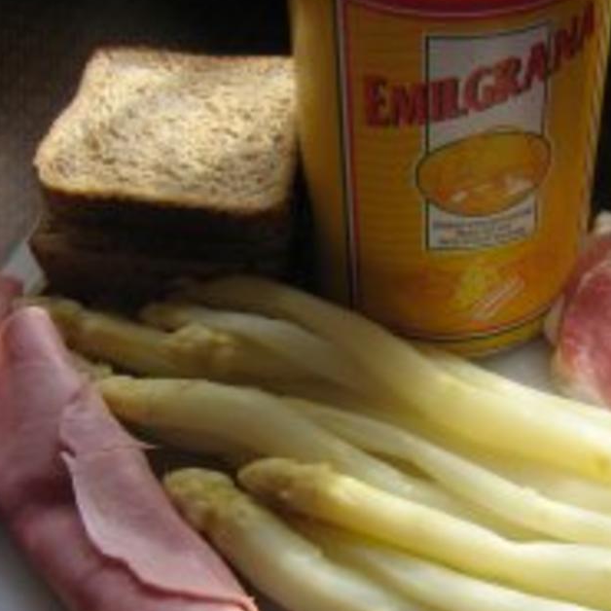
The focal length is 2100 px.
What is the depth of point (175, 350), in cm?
62.2
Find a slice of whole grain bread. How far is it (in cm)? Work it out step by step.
Pixel: (176, 143)
Edges: (38, 148), (295, 141)
Size in pixels = √((295 - 38)² + (148 - 141)²) = 257 px
Physical size ≈ 7.9 cm
Distance = focal length × physical size / size in pixels = 2100 × 7.9 / 257 = 64.6 cm
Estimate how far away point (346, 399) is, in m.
0.623
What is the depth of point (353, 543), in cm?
58.5
